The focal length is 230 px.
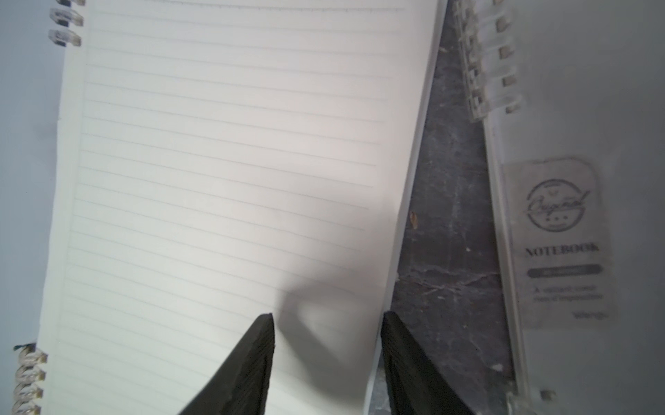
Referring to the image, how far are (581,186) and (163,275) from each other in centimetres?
18.8

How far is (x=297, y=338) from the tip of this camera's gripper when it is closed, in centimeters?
2.4

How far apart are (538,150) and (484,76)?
35 millimetres

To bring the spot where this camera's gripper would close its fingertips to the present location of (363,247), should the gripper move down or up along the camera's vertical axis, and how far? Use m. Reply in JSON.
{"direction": "up", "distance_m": 0.031}

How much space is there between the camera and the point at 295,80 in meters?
0.106

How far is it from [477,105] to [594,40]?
1.70 inches

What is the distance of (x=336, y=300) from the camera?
0.354 ft

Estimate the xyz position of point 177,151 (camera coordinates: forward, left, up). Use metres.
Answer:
(0.118, 0.076, 0.024)

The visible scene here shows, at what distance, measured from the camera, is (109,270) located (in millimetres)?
127

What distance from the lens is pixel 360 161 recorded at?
103mm

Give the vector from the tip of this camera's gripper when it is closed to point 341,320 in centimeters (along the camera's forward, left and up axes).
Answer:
(1.3, -0.6, -0.1)

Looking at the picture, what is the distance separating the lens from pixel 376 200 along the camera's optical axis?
103 millimetres

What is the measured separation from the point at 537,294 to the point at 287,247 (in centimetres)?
10.2

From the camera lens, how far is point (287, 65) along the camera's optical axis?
0.107m

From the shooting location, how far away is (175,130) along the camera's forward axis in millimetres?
119

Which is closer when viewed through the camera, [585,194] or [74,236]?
[585,194]

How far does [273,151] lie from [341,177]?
0.034 m

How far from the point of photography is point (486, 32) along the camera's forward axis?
9.4cm

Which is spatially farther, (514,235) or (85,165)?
(85,165)

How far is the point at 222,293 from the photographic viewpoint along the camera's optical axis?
115 mm

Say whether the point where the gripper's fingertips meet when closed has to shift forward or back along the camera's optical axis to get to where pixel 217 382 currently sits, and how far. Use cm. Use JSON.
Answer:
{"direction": "back", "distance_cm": 3.2}

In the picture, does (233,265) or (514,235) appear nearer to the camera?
(514,235)

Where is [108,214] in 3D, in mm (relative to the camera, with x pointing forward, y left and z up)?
(127, 119, -7)

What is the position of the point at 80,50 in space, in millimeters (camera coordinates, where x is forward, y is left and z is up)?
(130, 138, 79)

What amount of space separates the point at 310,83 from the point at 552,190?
0.105 m
